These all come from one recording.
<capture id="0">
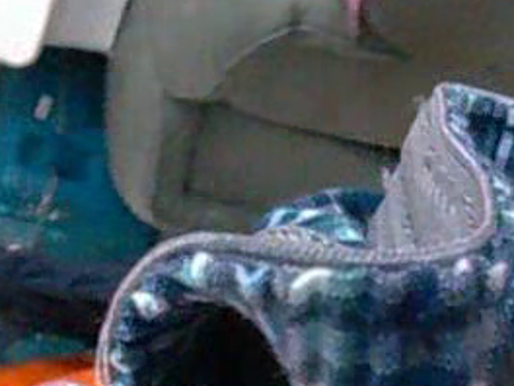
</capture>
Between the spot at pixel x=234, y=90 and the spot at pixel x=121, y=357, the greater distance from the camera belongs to the spot at pixel x=234, y=90.
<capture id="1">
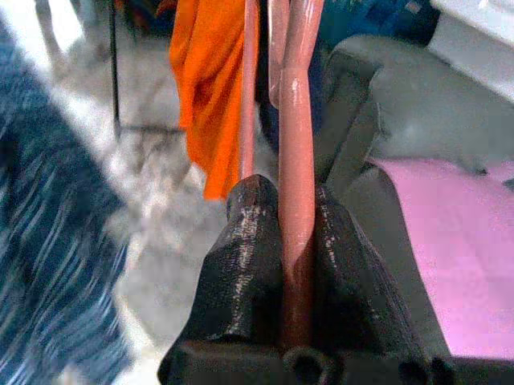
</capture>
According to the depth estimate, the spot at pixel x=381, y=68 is 78.8cm from the camera.
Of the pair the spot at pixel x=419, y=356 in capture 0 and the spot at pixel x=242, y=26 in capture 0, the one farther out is the spot at pixel x=242, y=26 in capture 0.
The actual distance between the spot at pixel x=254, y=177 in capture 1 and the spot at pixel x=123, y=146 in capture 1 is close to 114.4cm.
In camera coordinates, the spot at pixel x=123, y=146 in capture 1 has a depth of 112.1cm.
